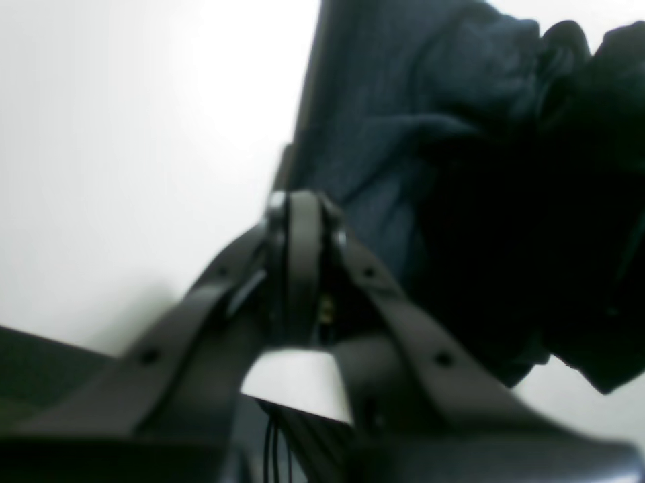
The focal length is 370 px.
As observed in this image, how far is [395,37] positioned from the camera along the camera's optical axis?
0.204 meters

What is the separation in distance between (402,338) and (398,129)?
157mm

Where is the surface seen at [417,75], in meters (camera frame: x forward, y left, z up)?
(0.214, -0.054, 0.095)

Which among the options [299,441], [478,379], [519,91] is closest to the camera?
[478,379]

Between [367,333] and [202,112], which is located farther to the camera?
[202,112]

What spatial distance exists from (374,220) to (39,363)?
39.36 inches

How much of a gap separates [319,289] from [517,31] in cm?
22.7

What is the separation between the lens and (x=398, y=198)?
0.209m

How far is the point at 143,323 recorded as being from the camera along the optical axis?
16.6 centimetres

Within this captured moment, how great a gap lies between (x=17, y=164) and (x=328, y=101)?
142mm

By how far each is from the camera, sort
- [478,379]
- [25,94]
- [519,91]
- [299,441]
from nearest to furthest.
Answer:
1. [478,379]
2. [25,94]
3. [519,91]
4. [299,441]

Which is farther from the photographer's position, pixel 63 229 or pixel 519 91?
pixel 519 91

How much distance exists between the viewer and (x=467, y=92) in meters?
0.220

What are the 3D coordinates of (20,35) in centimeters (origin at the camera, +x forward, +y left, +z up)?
(13.7, 12.1, 8.3)

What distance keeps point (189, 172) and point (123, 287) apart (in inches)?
2.41

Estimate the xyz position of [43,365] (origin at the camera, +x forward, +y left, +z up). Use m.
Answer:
(0.836, 0.681, -0.304)

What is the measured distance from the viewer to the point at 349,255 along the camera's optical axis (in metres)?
0.096

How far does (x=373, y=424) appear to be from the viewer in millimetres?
77

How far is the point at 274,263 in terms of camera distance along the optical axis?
97 millimetres

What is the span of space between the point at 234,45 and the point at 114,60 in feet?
0.175

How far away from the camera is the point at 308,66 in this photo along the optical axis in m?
0.185

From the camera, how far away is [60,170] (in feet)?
0.482

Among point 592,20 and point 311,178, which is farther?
point 592,20
